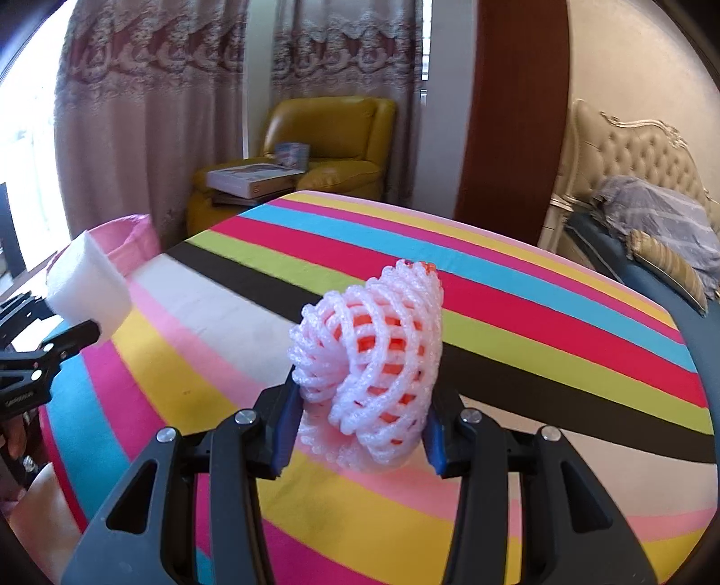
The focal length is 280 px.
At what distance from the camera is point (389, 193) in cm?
169.1

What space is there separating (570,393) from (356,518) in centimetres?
18.2

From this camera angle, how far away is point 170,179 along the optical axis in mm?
1093

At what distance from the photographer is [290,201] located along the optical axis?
0.492 metres

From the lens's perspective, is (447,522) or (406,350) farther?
(447,522)

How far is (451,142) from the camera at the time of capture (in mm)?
1264

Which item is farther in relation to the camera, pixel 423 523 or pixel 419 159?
pixel 419 159

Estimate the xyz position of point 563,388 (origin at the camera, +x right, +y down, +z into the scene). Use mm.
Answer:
(162, 73, 169)

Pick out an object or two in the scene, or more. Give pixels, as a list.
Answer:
- net [373,360]

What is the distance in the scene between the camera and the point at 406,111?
4.514 feet

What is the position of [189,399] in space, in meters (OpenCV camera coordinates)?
(-0.118, 0.071, 0.156)

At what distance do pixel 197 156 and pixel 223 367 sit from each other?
5.086 ft

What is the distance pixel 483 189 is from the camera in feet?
2.127

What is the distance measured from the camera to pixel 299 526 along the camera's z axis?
102mm

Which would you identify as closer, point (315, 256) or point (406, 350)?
point (406, 350)

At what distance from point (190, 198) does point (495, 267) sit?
1.443m

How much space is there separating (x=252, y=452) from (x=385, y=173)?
68.31 inches

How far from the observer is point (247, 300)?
24.8cm
